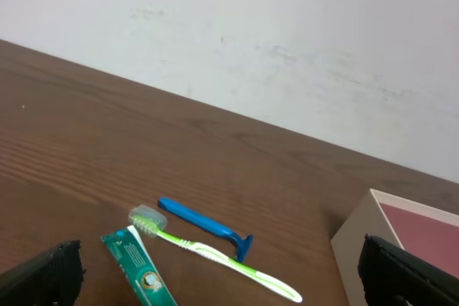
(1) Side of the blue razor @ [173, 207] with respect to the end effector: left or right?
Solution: Left
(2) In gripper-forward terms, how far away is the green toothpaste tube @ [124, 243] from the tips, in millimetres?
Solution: Roughly 133 mm
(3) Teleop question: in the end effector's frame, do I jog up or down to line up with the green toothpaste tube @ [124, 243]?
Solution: Down
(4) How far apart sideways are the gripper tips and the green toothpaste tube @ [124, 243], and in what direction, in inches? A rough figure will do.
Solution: Left by 3 in
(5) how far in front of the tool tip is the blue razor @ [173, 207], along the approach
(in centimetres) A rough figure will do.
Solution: Roughly 19 cm
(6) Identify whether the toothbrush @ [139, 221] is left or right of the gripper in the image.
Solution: Left
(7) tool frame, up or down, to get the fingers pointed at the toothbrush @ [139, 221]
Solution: Down
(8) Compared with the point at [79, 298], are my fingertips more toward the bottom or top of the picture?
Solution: Top
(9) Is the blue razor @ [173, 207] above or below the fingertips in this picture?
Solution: Above
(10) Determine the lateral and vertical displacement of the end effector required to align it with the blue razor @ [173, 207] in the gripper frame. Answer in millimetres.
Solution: Left by 46 mm; down by 129 mm
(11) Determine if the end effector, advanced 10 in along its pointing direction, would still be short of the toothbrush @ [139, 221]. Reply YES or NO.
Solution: NO
